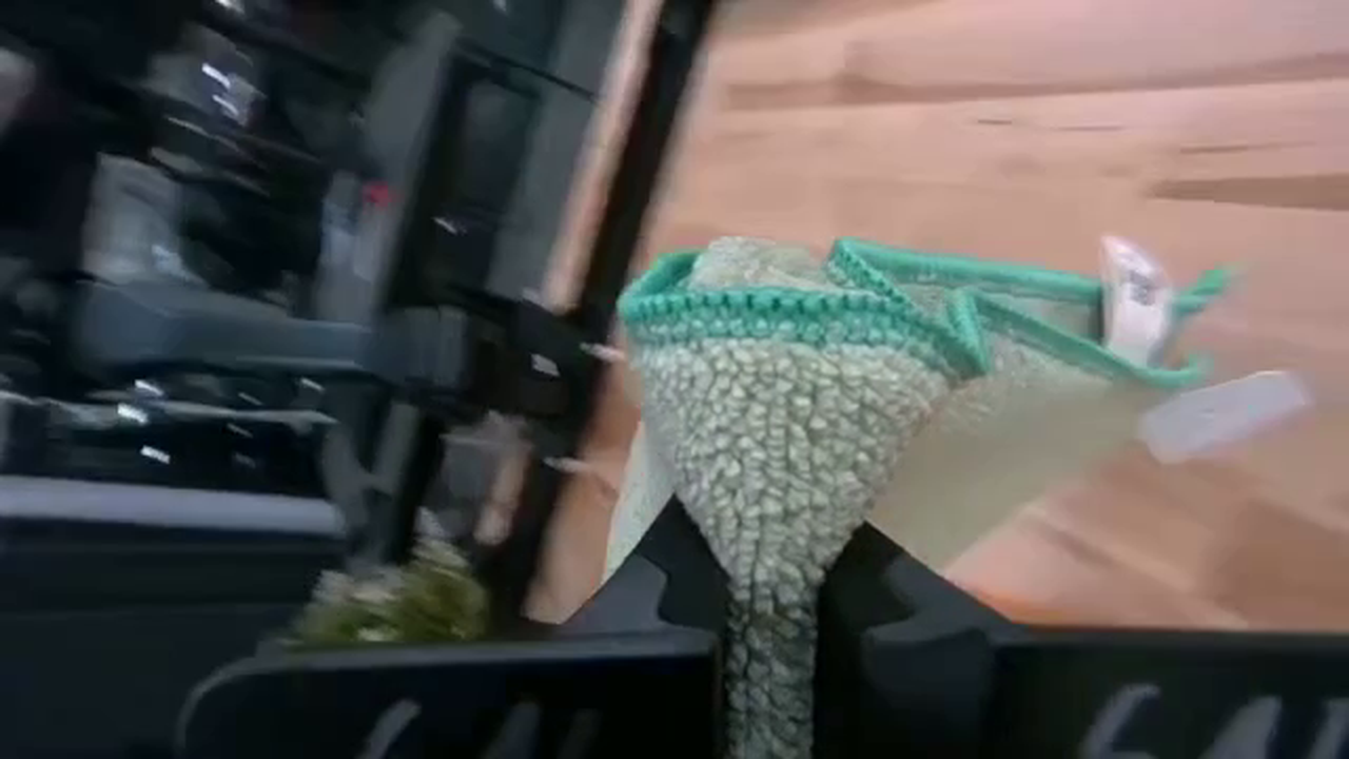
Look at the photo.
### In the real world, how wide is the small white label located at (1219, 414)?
It measures about 2.0cm.

